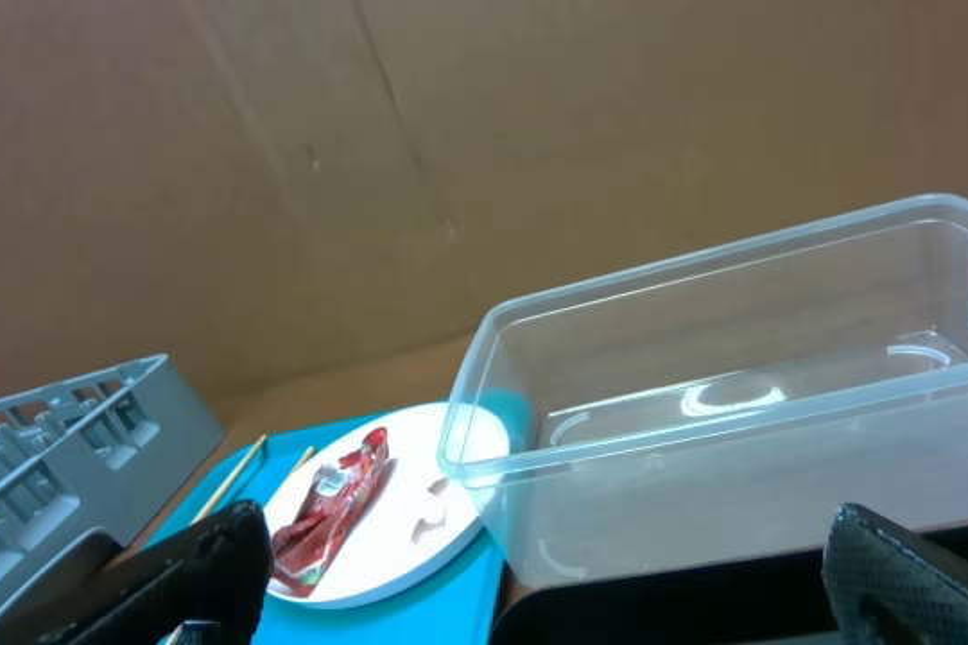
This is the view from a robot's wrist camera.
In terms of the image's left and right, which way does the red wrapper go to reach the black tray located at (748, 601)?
Right

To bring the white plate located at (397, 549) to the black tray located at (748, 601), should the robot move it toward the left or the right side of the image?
Right

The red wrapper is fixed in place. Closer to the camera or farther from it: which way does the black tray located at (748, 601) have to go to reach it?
Farther

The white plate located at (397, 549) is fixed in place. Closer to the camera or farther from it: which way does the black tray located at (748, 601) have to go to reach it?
Farther

